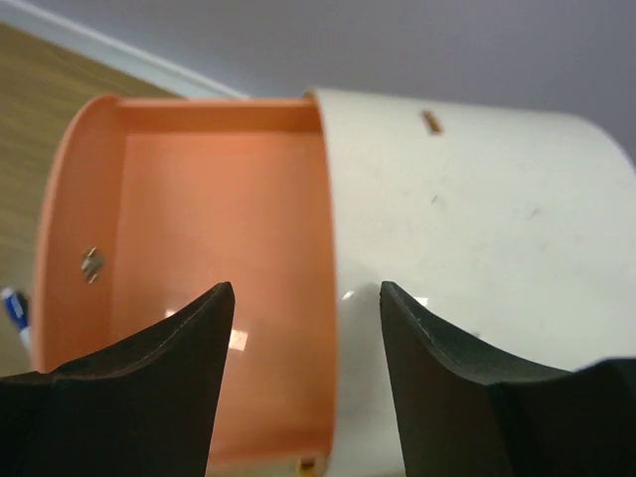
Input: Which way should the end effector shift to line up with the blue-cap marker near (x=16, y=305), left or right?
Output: Left
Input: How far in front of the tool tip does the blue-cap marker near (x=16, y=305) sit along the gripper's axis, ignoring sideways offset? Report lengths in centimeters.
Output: 10.2 cm
